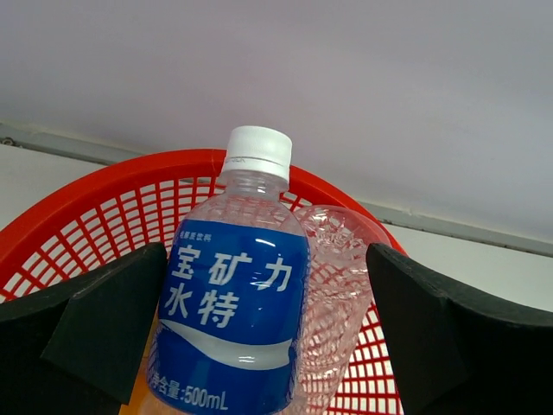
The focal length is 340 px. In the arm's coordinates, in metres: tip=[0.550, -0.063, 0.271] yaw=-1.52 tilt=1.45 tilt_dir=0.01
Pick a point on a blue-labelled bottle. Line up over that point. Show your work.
Blue-labelled bottle: at (233, 320)
Where the gripper would land: (265, 249)
Gap right in the picture ~ -0.015 m
Gap up in the picture ~ -0.035 m
Picture right, in the arm's axes = (cos(yaw), sin(yaw)) = (cos(-1.52), sin(-1.52)) = (0.051, -0.999)
Picture up, in the arm's axes = (-sin(yaw), cos(yaw)) = (0.999, 0.051)
Move = gap right * picture right + gap up * picture up = -0.015 * (0.051, -0.999) + (-0.035) * (0.999, 0.051) = (-0.036, 0.013) m
New position = tip + move = (0.550, -0.063) + (-0.036, 0.013) = (0.514, -0.050) m
Distance to move = sqrt((-0.036)**2 + 0.013**2) = 0.038 m
Lined up to begin with (within 0.02 m)? 0.038 >= 0.02, so no
